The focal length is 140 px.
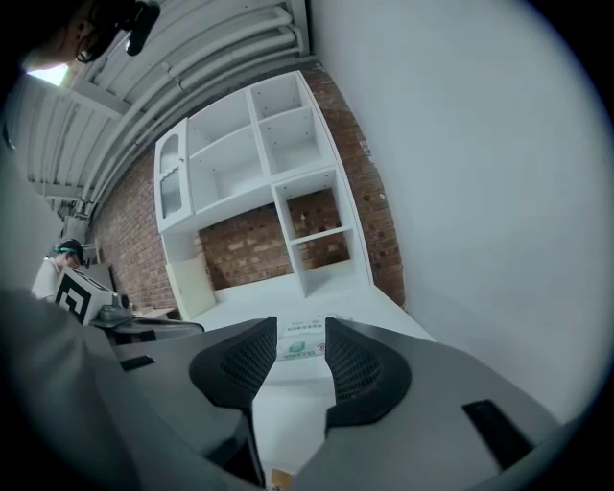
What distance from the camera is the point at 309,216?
0.842 meters

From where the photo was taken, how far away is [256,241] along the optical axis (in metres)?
0.882

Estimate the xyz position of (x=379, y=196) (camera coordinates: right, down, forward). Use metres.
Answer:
(0.450, -0.306, 0.796)

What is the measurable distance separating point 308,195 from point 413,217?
58.0cm

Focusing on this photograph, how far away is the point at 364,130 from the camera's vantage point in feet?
2.441

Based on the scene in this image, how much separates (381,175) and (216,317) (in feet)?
3.926

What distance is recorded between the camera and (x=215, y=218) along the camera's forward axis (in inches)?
29.07

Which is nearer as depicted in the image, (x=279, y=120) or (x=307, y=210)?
(x=279, y=120)

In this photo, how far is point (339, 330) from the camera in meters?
0.085

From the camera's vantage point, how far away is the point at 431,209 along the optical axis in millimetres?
470

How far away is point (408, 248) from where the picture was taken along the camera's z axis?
0.711 metres

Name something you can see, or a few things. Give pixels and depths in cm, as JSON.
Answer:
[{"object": "wipes pack", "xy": [301, 346], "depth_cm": 26.1}]

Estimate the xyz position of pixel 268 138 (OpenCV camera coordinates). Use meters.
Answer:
(-0.195, -0.570, 0.649)

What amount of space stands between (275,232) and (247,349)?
82.2 centimetres

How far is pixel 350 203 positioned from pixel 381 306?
375 millimetres

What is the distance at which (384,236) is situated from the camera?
814 mm

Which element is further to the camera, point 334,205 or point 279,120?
point 334,205

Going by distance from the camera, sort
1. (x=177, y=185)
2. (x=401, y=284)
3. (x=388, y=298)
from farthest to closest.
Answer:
(x=401, y=284), (x=177, y=185), (x=388, y=298)
